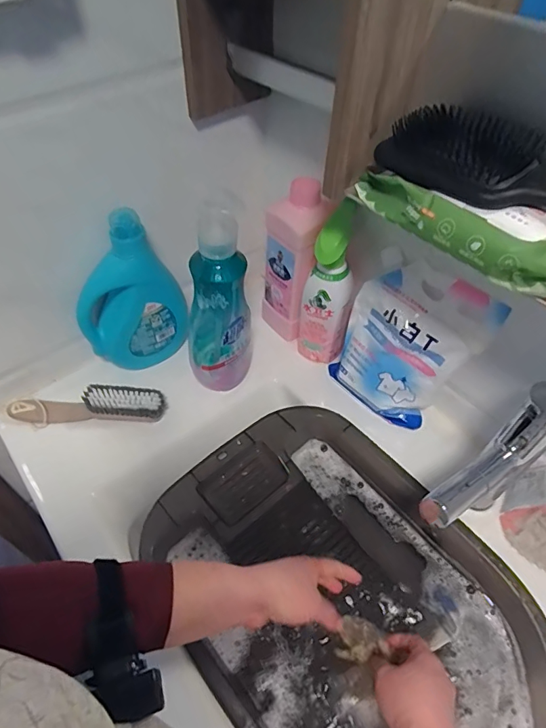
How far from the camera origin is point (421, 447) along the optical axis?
2.078 ft

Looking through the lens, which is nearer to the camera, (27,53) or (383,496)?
(27,53)

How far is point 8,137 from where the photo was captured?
1.563 ft

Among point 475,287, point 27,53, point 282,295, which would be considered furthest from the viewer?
point 282,295

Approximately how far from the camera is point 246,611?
1.246 feet

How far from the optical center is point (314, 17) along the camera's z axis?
23.70 inches

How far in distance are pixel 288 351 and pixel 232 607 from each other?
428 millimetres

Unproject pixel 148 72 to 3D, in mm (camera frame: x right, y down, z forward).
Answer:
(-143, -333, 525)

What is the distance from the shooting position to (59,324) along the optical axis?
0.633 metres

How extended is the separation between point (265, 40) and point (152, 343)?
41.8 cm

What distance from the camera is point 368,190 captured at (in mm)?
431

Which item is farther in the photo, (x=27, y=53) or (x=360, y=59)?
(x=27, y=53)

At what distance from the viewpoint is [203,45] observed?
52.3 cm

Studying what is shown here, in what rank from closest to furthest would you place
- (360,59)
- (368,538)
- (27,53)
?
(360,59)
(27,53)
(368,538)

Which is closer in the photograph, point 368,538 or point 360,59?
point 360,59

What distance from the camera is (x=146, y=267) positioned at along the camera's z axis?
1.915ft

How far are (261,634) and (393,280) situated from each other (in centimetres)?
44.9

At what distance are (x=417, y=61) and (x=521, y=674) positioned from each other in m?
0.624

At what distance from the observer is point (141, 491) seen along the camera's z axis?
58.9 centimetres

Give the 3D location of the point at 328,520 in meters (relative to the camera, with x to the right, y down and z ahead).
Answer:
(0.071, 0.205, 0.580)

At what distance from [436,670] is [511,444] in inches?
9.21

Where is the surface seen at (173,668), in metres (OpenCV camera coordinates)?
(-0.101, 0.309, 0.437)

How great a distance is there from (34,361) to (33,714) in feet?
1.735
